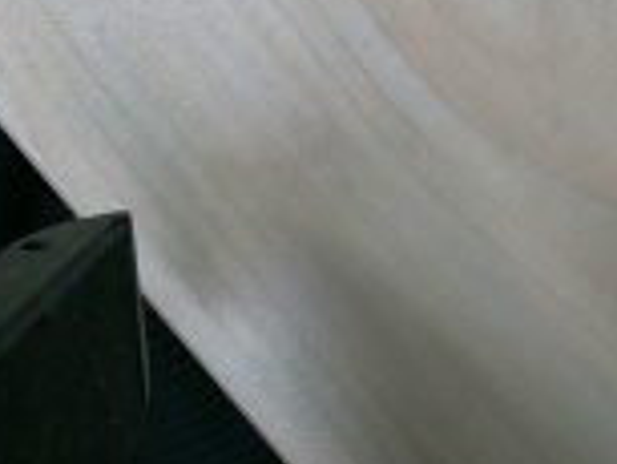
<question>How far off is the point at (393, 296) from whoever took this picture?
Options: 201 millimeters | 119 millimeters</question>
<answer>119 millimeters</answer>
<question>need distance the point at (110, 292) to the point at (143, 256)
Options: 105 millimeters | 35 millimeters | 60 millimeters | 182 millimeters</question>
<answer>35 millimeters</answer>
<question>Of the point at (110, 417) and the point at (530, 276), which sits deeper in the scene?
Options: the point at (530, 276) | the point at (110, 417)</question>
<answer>the point at (530, 276)</answer>
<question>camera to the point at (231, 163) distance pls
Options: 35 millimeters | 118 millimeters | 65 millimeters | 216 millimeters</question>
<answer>118 millimeters</answer>
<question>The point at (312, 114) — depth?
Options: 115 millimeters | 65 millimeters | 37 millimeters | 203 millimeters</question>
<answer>115 millimeters</answer>
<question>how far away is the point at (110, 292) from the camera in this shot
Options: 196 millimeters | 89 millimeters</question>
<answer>89 millimeters</answer>
